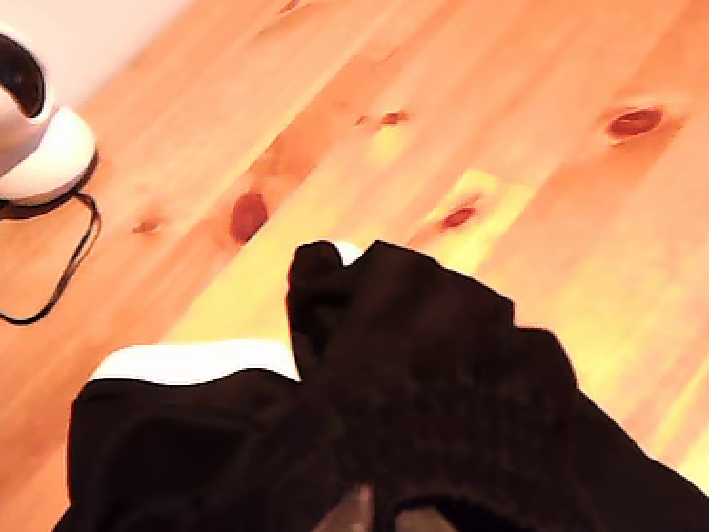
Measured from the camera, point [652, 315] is forty-two centimetres away.
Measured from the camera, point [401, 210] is fifty-two centimetres away.
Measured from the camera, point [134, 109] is sixty-nine centimetres away.
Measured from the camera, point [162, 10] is seventy-four centimetres away.
